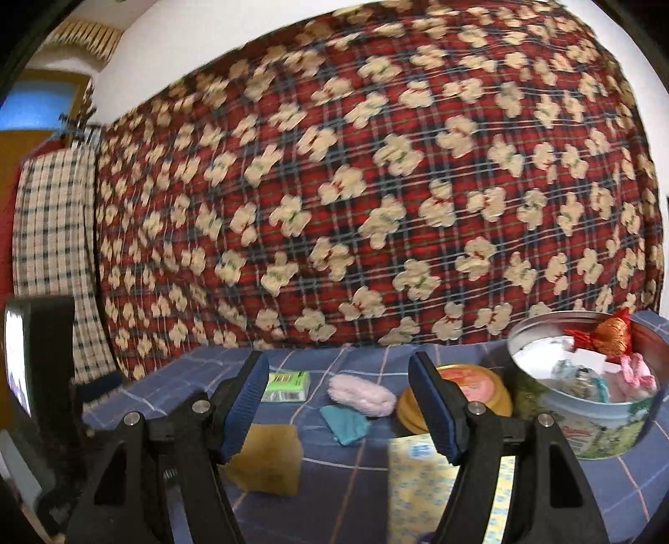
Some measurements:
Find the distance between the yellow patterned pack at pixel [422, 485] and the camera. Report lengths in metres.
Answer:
~0.118 m
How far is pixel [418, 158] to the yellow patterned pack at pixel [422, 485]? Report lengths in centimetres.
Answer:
~41.7 cm
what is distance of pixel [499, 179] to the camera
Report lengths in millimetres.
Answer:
~344 mm
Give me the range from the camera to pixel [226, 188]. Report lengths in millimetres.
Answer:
~446 mm
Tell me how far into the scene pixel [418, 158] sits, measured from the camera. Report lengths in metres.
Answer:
~0.360 m
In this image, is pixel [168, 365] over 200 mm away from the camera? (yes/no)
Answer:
Yes
